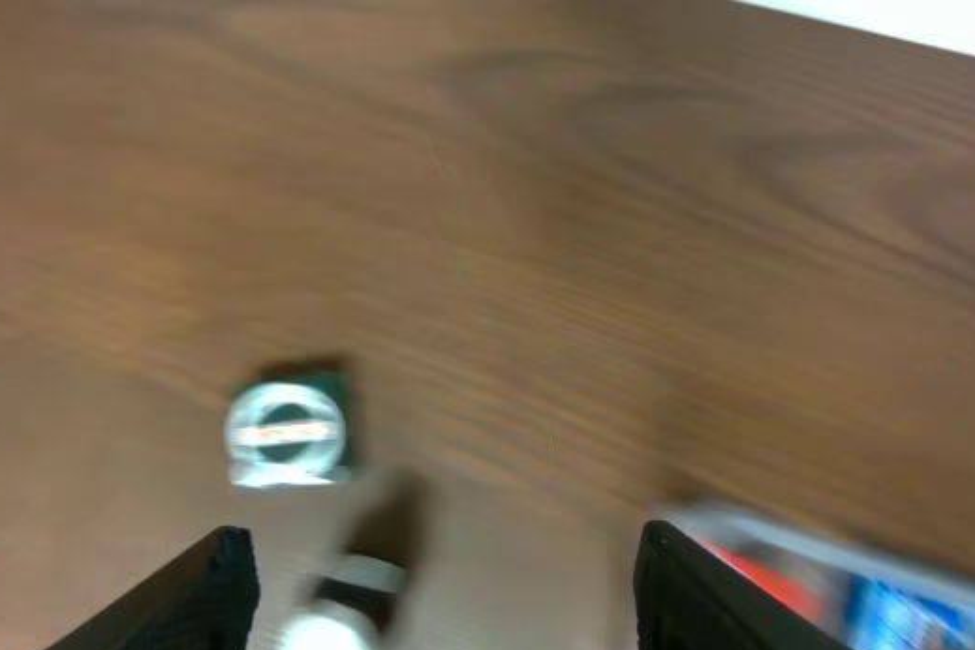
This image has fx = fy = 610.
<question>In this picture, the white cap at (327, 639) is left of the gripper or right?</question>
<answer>left</answer>
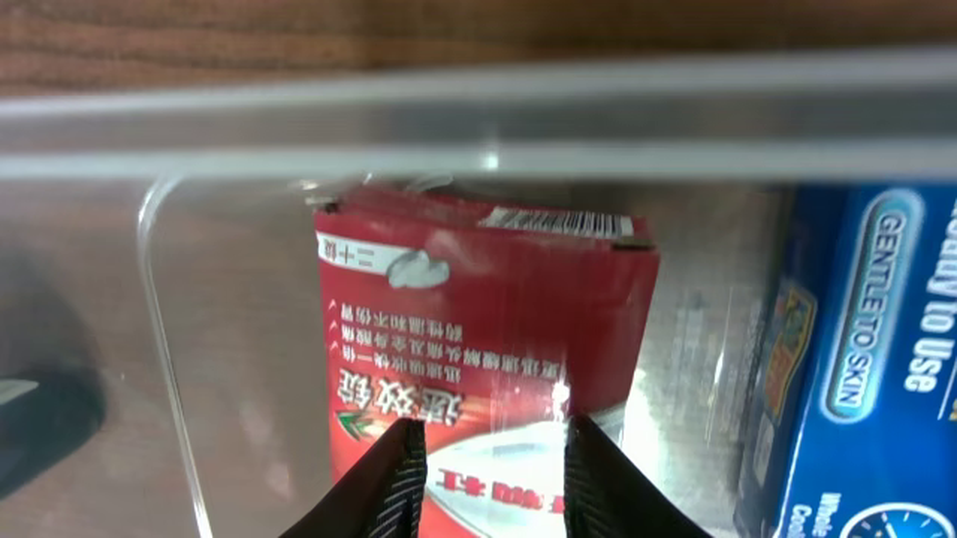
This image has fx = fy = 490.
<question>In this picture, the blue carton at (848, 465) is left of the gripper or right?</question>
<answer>right</answer>
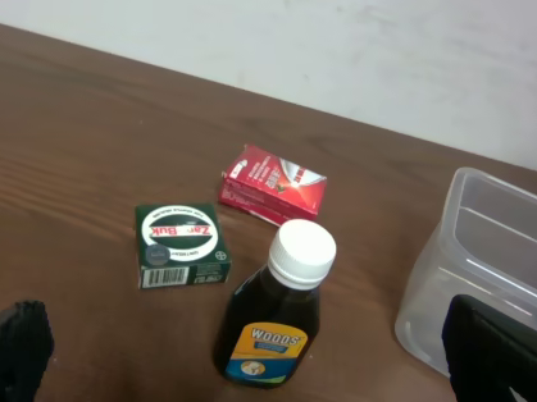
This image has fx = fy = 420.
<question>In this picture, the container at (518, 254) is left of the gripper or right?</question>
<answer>right</answer>
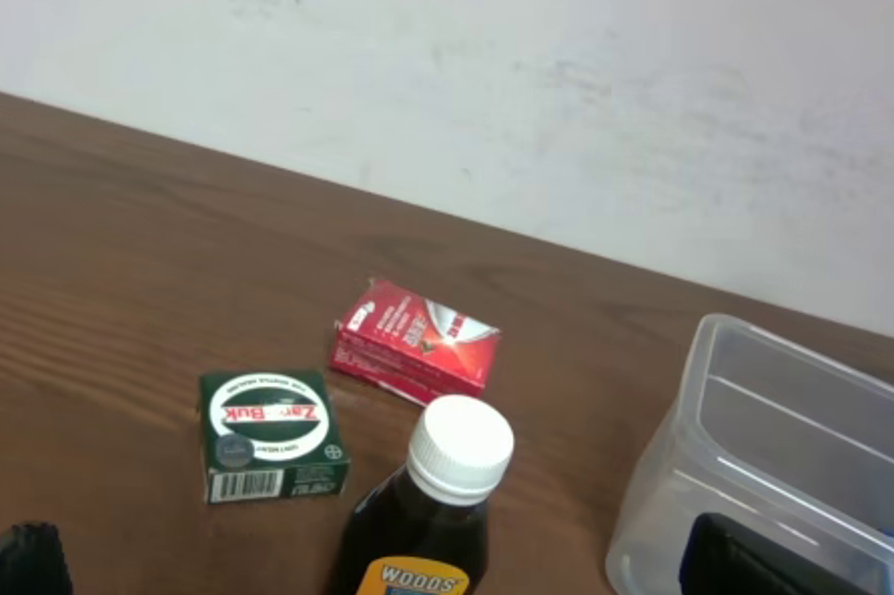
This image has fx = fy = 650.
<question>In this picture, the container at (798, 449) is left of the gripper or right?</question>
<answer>right</answer>
